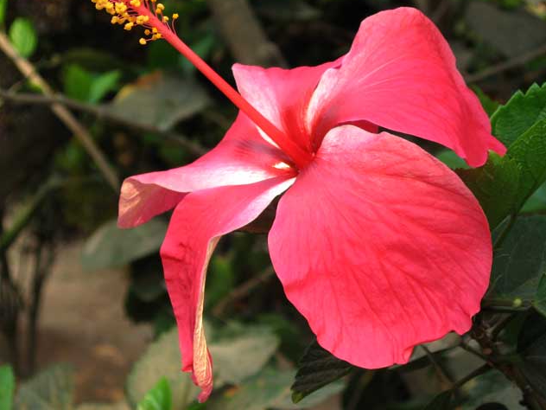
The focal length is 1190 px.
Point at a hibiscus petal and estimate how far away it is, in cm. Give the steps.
Position in the image: (379, 248)
Edge pixels: (333, 129), (417, 343)
Apparent size = √((417 − 333)² + (343 − 129)²) = 230 px
True size ≈ 5.0 cm
Distance = focal length × true size ÷ apparent size = 1190 × 5.0 ÷ 230 = 25.9 cm
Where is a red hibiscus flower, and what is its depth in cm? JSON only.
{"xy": [331, 187], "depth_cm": 27.4}
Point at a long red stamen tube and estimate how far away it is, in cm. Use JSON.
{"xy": [187, 50], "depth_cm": 31.1}
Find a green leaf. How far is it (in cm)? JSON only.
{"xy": [539, 133], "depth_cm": 27.0}
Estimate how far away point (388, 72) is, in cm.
28.7
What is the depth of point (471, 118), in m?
0.27
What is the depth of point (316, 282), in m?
0.26
